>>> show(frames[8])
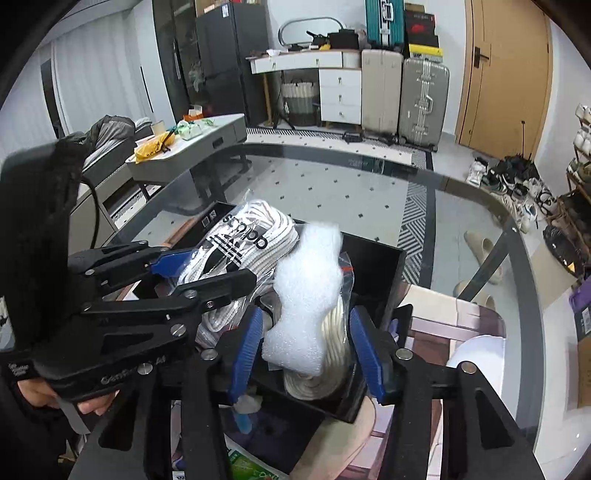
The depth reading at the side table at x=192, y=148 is 86.9 cm.
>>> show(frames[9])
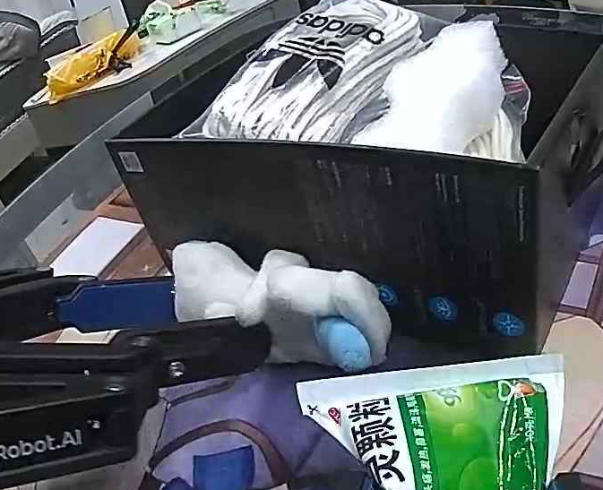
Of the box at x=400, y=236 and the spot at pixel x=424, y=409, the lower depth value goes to the spot at pixel x=424, y=409.
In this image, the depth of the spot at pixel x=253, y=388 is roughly 19.1 cm.
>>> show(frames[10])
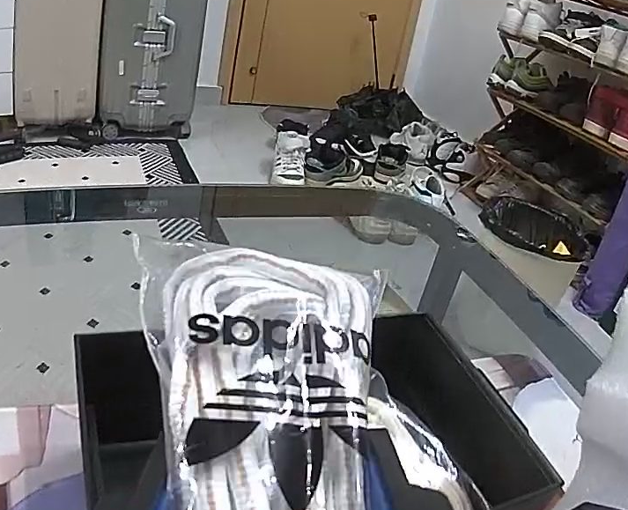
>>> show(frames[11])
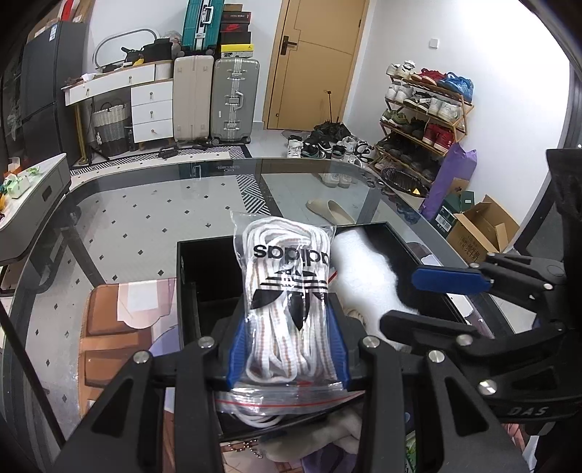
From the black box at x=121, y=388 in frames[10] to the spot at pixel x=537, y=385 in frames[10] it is 28.7 cm.
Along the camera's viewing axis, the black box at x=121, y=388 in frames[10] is 22.6 cm out.
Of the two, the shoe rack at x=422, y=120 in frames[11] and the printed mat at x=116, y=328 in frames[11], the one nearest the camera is the printed mat.
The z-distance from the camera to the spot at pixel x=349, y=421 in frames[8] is 8.4 cm.
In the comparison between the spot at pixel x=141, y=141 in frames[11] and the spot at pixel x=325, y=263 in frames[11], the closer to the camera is the spot at pixel x=325, y=263 in frames[11].
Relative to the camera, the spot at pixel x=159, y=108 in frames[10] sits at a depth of 180.6 cm.
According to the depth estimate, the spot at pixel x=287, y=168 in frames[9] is 16.9 cm from the camera.
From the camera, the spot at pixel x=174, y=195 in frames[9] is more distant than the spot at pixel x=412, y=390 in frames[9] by 9.1 cm.
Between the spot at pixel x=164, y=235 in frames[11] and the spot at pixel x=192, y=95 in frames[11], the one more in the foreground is the spot at pixel x=164, y=235 in frames[11].
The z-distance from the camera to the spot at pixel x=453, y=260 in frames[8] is 25.9 cm.
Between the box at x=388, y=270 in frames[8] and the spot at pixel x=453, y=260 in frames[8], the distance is 16.4 cm.
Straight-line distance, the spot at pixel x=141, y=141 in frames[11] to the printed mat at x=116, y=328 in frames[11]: 184.1 cm.
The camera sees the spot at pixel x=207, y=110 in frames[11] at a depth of 142.2 cm.
